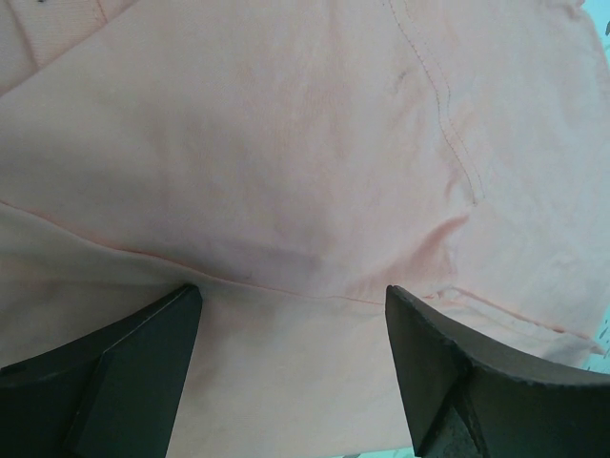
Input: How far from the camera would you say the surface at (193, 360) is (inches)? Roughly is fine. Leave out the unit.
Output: 6
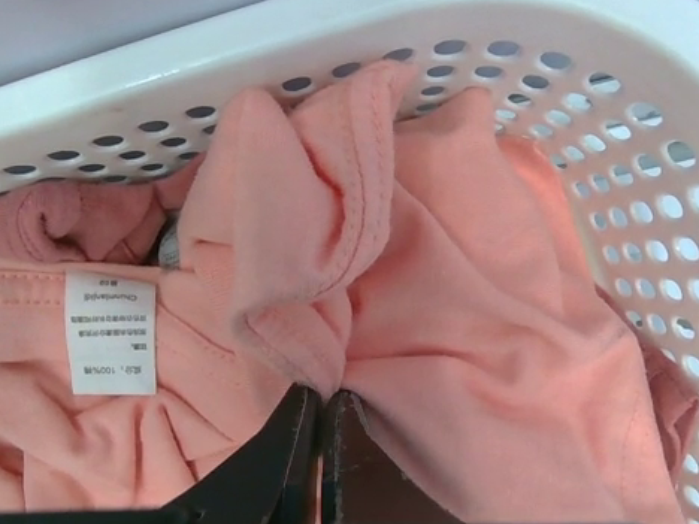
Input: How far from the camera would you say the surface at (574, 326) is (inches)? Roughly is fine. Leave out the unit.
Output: 6
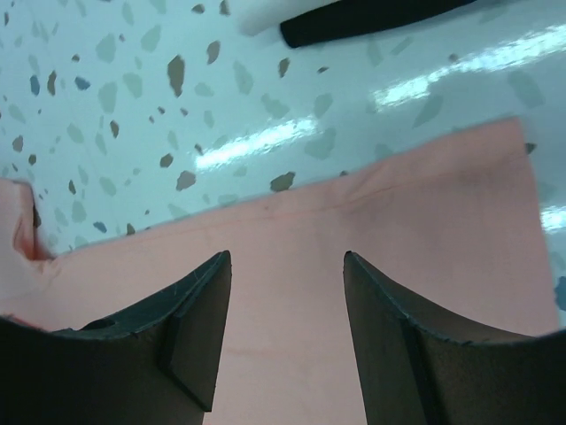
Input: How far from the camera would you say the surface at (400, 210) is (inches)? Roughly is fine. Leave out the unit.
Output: 8
